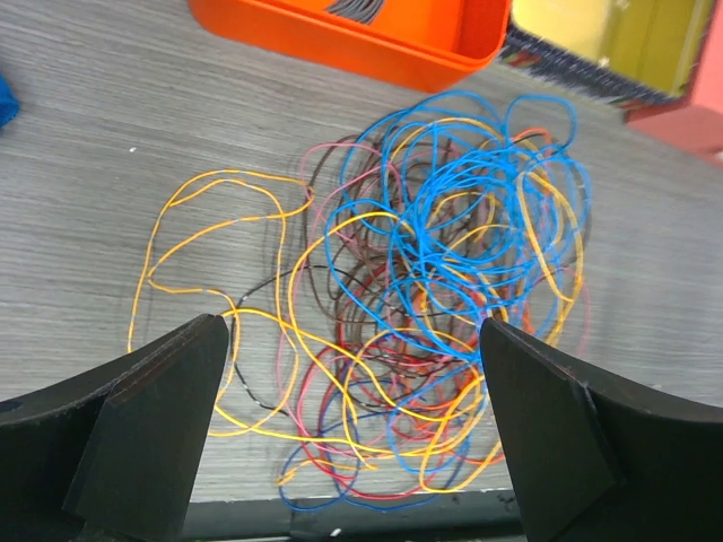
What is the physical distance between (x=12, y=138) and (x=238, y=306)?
15.2cm

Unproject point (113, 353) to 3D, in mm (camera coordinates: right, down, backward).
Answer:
(-149, 48, -263)

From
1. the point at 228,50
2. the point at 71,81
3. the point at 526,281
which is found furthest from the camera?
the point at 526,281

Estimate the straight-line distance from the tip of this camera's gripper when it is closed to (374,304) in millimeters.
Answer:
168

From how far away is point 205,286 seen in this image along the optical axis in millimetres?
277

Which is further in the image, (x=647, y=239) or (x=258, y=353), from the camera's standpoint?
(x=647, y=239)

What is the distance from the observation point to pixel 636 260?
0.402m

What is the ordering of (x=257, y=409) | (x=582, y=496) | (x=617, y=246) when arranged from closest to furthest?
(x=582, y=496)
(x=257, y=409)
(x=617, y=246)

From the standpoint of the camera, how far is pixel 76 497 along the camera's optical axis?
0.230 feet

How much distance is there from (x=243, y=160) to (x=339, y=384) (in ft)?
0.519

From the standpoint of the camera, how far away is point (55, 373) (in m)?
0.253

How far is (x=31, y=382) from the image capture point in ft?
0.817

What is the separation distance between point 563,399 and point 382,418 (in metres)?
0.251

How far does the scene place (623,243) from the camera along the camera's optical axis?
0.394 m

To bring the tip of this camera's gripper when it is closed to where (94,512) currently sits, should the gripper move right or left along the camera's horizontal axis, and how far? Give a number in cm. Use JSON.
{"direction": "left", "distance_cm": 4.3}

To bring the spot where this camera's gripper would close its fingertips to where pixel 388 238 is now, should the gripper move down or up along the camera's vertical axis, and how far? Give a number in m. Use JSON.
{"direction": "up", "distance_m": 0.042}

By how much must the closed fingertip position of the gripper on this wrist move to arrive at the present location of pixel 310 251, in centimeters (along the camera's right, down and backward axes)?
(-3.2, -3.3, -14.8)

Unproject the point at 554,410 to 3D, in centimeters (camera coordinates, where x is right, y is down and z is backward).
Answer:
(4.1, 2.9, -9.4)

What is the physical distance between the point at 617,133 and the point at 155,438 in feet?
1.377

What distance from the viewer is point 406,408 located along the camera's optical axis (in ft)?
1.079

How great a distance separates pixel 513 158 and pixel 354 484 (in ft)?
0.902

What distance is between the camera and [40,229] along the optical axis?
9.63 inches

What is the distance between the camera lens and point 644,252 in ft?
1.326

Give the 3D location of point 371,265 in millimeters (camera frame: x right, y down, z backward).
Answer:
(6, -5, -310)

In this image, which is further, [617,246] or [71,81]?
[617,246]

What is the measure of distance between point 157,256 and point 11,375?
10.1 centimetres
